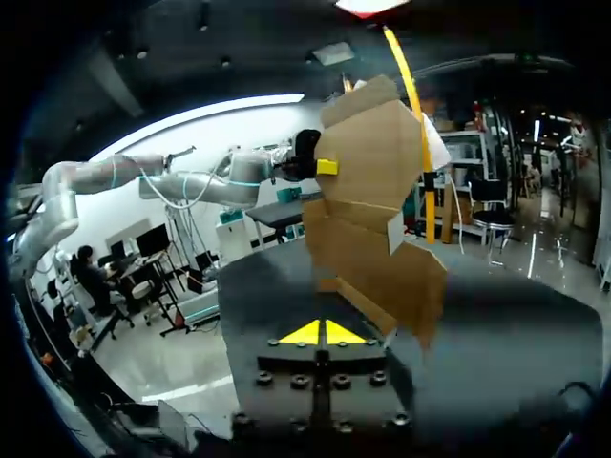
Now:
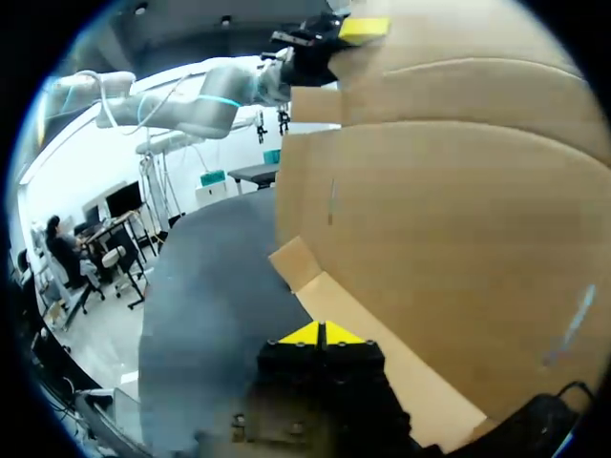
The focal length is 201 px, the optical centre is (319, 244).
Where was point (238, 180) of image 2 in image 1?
[255, 220]
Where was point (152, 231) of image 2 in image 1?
[179, 266]
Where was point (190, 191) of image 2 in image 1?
[211, 228]
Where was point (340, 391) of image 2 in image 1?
on the gripper
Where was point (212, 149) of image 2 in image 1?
hidden
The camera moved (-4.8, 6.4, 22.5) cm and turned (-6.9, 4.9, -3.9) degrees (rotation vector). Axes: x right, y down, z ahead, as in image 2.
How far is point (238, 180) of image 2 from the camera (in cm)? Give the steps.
Same point in image 1: (255, 220)
Lens distortion: too large to triangulate
Estimated depth ~ 206.0 cm
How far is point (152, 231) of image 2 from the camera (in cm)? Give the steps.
Same point in image 1: (179, 266)
Lens distortion: too large to triangulate
Estimated depth ~ 215.5 cm
